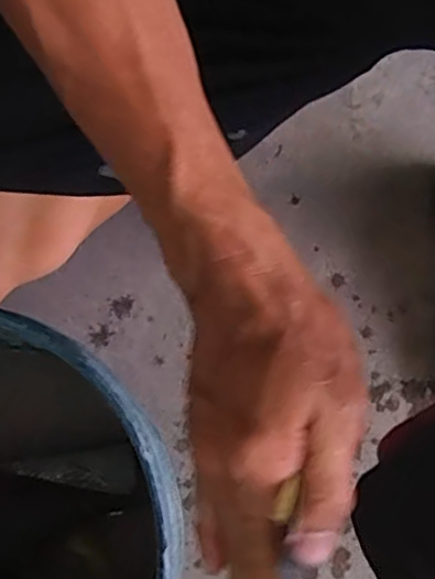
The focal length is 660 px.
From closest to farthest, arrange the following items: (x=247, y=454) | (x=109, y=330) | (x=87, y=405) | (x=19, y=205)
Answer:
(x=247, y=454) < (x=19, y=205) < (x=87, y=405) < (x=109, y=330)

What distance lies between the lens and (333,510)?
0.268 meters

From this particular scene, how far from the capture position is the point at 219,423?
0.911 feet

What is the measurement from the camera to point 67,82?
300mm

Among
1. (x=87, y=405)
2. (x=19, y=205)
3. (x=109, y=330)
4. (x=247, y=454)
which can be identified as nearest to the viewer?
(x=247, y=454)

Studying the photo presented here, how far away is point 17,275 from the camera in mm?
524

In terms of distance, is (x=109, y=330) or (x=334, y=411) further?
(x=109, y=330)

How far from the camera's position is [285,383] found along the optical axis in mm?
268

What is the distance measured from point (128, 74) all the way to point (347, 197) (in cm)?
50.6

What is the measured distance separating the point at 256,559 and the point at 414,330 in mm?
485

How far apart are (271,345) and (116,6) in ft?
0.526

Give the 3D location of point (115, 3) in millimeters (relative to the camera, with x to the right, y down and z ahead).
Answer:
(-44, -124, 283)

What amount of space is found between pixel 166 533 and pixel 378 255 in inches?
17.48

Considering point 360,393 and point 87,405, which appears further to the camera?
point 87,405

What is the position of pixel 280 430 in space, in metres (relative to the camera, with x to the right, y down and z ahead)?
(0.025, 0.055, 0.264)

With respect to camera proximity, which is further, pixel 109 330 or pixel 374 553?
pixel 109 330

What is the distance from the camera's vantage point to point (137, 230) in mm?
748

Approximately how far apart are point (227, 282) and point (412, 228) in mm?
509

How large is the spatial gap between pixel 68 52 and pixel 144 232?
18.18 inches

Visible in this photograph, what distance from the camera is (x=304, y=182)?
75.8 cm

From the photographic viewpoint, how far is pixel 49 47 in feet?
0.963

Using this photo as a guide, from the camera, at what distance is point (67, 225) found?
1.712 feet

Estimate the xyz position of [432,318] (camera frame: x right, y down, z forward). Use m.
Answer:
(0.234, 0.031, 0.715)
